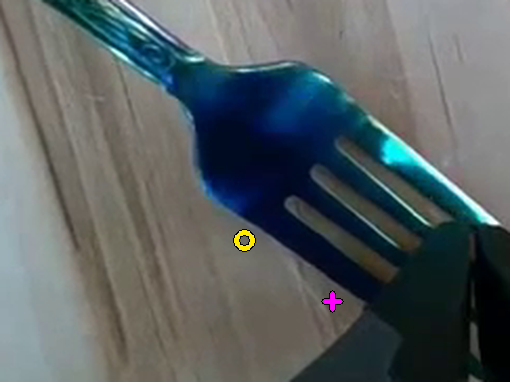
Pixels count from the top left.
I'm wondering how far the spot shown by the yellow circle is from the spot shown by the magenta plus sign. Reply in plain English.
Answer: distance from the spot shown by the magenta plus sign to the spot shown by the yellow circle is roughly 17 millimeters
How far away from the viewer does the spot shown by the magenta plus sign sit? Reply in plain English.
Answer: As far as I can tell, the spot shown by the magenta plus sign is 114 millimeters from the camera.
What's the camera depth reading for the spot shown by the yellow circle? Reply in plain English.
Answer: The distance from the camera to the spot shown by the yellow circle is 115 millimeters.
